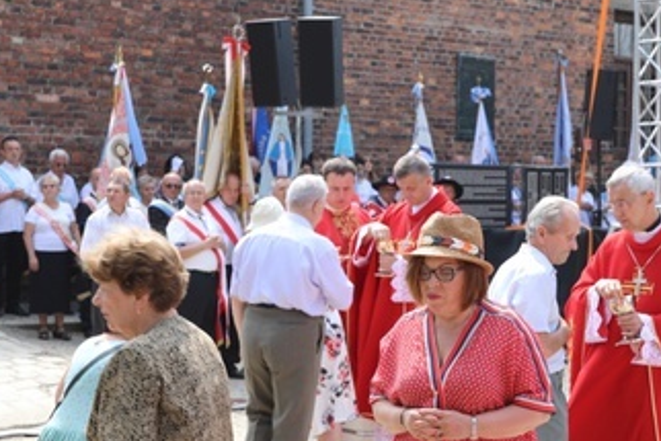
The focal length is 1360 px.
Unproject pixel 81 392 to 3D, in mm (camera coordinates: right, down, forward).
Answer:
(-1151, 798, 6400)

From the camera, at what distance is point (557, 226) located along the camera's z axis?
5720 mm

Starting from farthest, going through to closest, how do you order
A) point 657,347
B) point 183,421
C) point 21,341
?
1. point 21,341
2. point 657,347
3. point 183,421

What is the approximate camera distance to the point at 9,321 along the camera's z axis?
14.3 metres

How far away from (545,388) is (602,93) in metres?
14.0

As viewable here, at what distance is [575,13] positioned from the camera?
20074 mm

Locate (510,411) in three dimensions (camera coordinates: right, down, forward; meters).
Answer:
(0.53, 0.56, 3.97)

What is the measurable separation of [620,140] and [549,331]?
16152mm

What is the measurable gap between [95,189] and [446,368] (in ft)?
35.9

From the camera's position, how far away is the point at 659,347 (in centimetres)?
604

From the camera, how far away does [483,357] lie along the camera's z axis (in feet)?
13.2

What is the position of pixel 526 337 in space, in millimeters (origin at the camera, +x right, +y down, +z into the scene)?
(597, 356, 4122)

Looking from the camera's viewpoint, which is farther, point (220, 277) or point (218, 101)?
point (218, 101)

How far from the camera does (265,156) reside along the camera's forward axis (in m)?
14.7

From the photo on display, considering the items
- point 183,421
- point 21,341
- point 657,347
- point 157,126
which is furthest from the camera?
point 157,126

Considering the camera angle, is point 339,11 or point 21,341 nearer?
point 21,341

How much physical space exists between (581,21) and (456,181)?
6635 mm

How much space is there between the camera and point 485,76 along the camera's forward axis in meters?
18.8

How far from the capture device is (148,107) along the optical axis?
16089 millimetres

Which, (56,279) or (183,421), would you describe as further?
(56,279)

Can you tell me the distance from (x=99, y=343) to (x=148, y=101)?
9907 mm

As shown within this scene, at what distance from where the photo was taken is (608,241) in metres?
6.39

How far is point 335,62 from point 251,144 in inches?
120
